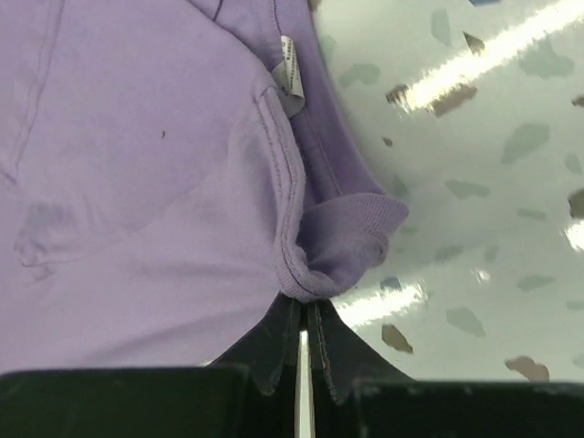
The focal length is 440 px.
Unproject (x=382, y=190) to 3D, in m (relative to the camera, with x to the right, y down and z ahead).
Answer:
(0.042, -0.013, 0.204)

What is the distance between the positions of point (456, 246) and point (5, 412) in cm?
19.1

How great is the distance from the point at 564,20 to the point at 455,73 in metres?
0.042

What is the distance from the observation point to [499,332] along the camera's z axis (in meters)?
0.196

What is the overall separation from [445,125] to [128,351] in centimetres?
23.5

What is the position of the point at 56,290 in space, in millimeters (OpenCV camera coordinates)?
(-165, 50, 309)

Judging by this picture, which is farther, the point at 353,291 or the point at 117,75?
the point at 117,75

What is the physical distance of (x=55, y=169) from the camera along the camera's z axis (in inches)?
11.43

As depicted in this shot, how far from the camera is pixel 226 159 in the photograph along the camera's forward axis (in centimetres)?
23.1

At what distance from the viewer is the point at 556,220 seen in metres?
0.176

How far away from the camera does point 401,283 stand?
0.212 metres

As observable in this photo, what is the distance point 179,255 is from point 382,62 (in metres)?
0.148

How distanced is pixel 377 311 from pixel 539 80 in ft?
0.414

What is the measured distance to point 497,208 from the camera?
18.6cm

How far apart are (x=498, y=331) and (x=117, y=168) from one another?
228 mm

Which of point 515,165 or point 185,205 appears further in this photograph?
point 185,205

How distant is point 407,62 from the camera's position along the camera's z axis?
0.624 feet

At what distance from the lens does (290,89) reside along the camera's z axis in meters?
0.208

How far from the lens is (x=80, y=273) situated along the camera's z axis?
0.295 meters

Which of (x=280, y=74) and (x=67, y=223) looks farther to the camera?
(x=67, y=223)

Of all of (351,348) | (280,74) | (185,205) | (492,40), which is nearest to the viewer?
(351,348)

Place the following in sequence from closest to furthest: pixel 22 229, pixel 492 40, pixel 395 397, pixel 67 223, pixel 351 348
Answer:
pixel 395 397 → pixel 351 348 → pixel 492 40 → pixel 67 223 → pixel 22 229

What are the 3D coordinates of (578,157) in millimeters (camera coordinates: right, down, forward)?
(113, -24, 168)
